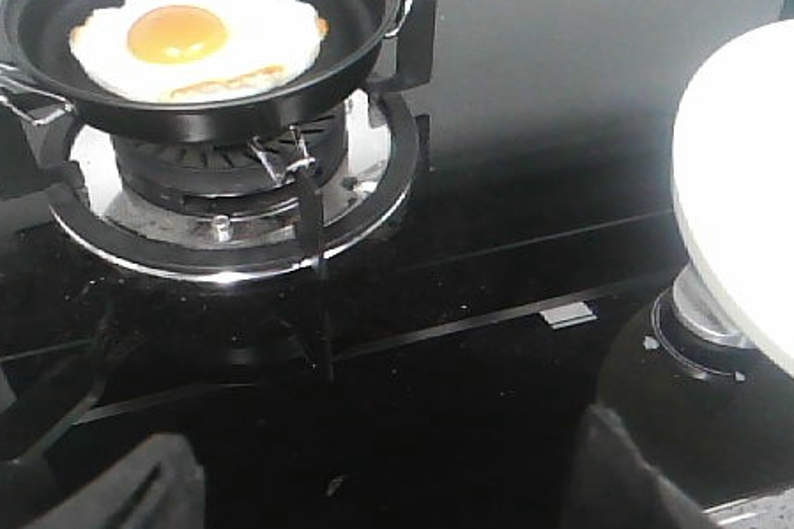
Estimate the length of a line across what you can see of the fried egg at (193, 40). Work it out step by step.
Actual size ≈ 10.6 cm
Endpoints: (71, 49), (324, 31)
Apparent size = √((324 − 71)² + (49 − 31)²) = 254 px
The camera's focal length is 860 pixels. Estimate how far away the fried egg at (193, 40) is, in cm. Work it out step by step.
Distance from the camera = focal length × actual size ÷ apparent size = 860 × 10.6 ÷ 254 = 35.9 cm
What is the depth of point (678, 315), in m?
0.344
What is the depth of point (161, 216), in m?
0.381
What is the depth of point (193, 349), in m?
0.345
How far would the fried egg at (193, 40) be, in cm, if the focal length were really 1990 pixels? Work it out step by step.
Distance from the camera = focal length × actual size ÷ apparent size = 1990 × 10.6 ÷ 254 = 83.0 cm
